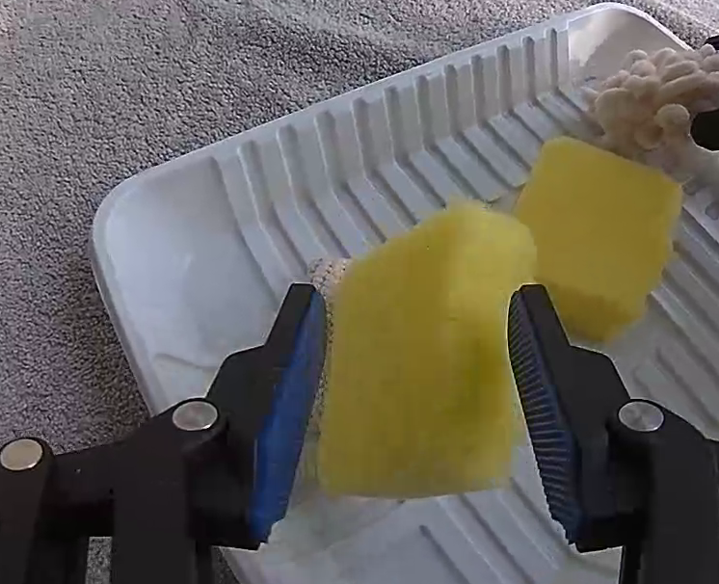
Q1. Report the depth value at the point at (317, 154).
A1. 22.0 cm

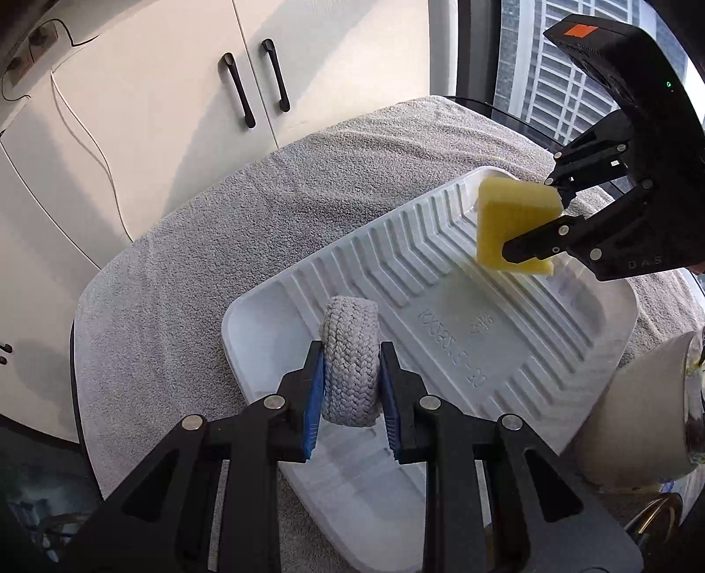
Q2. Report the depth value at the point at (360, 456).
A2. 13.7 cm

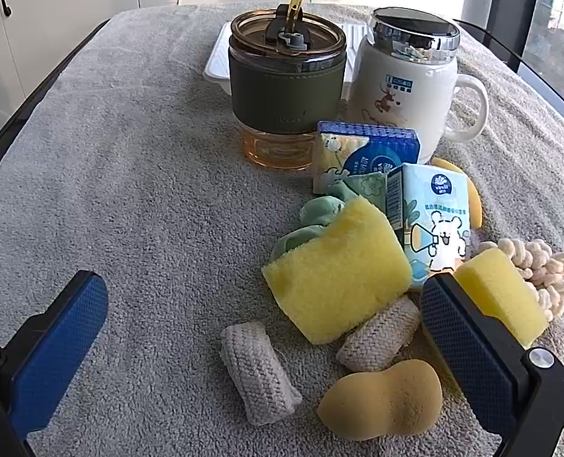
Q3. Report the depth value at the point at (94, 370).
A3. 19.0 cm

